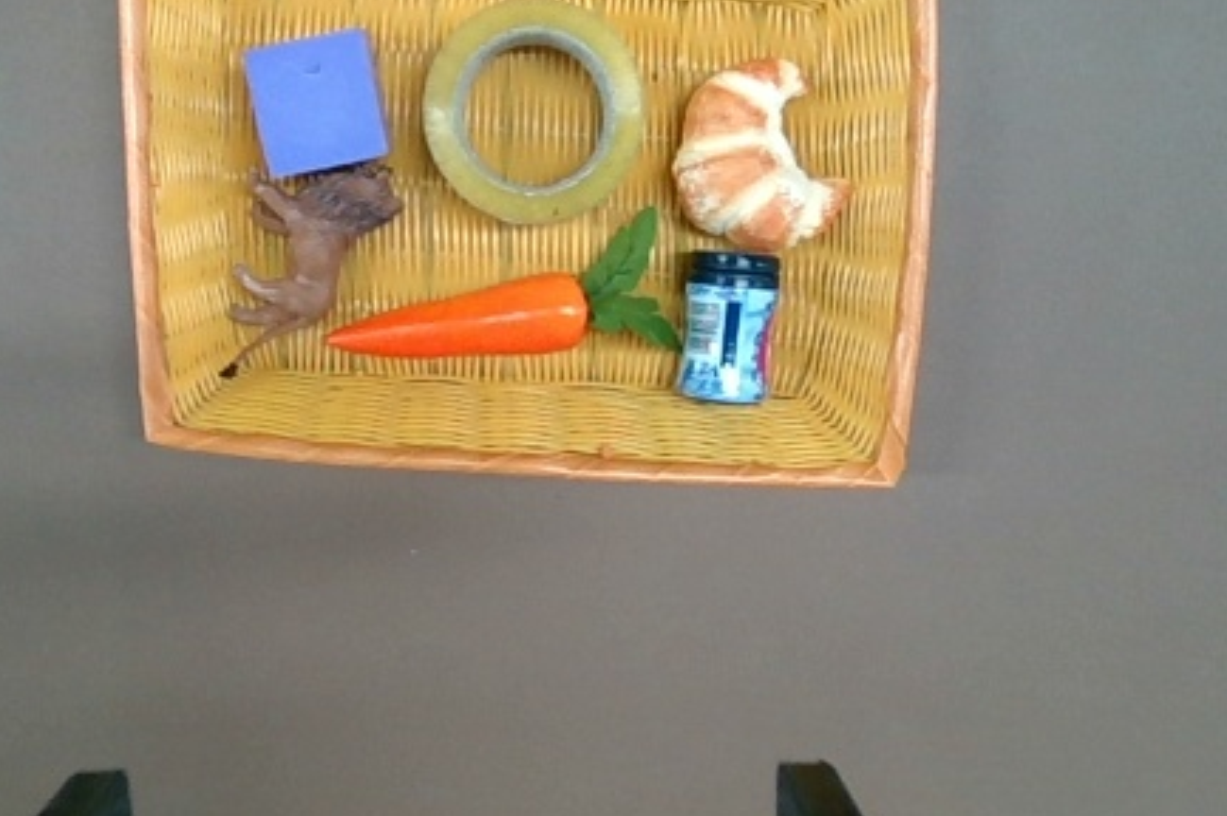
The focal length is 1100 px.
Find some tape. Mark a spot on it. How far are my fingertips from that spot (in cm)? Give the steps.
Where the fingertips would meet: at (459, 783), depth ≈ 16.4 cm
Tape: at (528, 24), depth ≈ 56.1 cm
Ahead = object depth - fingertip depth = 56.1 - 16.4 = 39.7 cm
Right of the fingertips ≈ 0.9 cm
Down from the fingertips ≈ -24.4 cm
Total distance = √(ahead² + right² + down²) = √(39.7² + 0.9² + (-24.4)²) = 46.6 cm
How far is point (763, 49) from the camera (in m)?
0.591
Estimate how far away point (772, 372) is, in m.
0.619
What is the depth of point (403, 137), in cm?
59.4
